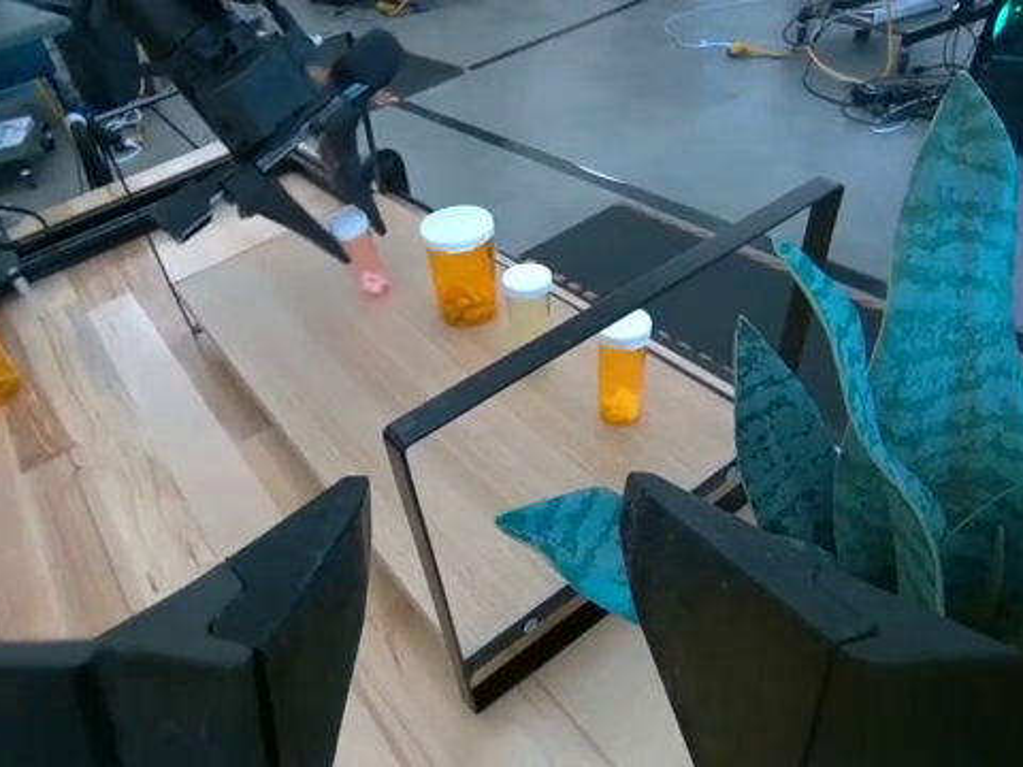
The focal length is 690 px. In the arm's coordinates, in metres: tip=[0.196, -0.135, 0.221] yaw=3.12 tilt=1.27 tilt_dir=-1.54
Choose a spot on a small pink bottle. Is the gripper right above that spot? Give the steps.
Small pink bottle: pixel (367, 265)
Where the gripper would land: below the image
Gap right in the image ~ -0.083 m
Gap up in the image ~ 0.357 m
Image right, in the arm's axes = (cos(yaw), sin(yaw)) = (cos(3.12), sin(3.12)) = (-1.000, 0.022)
Image up, in the arm's axes = (-sin(yaw), cos(yaw)) = (-0.022, -1.000)
Move = gap right * image right + gap up * image up = -0.083 * (-1.000, 0.022) + 0.357 * (-0.022, -1.000) = (0.075, -0.359) m
New position = tip + move = (0.196, -0.135) + (0.075, -0.359) = (0.271, -0.494) m
Length of the move = sqrt(0.075**2 + (-0.359)**2) = 0.367 m
Lined up (within 0.02 m)? 0.367 >= 0.02, so no
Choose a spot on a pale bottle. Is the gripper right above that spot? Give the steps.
Pale bottle: pixel (527, 295)
Where the gripper would land: below the image
Gap right in the image ~ 0.020 m
Gap up in the image ~ 0.256 m
Image right, in the arm's axes = (cos(yaw), sin(yaw)) = (cos(3.12), sin(3.12)) = (-1.000, 0.022)
Image up, in the arm's axes = (-sin(yaw), cos(yaw)) = (-0.022, -1.000)
Move = gap right * image right + gap up * image up = 0.020 * (-1.000, 0.022) + 0.256 * (-0.022, -1.000) = (-0.026, -0.256) m
New position = tip + move = (0.196, -0.135) + (-0.026, -0.256) = (0.170, -0.391) m
Length of the move = sqrt((-0.026)**2 + (-0.256)**2) = 0.257 m
Lined up (within 0.02 m)? 0.257 >= 0.02, so no
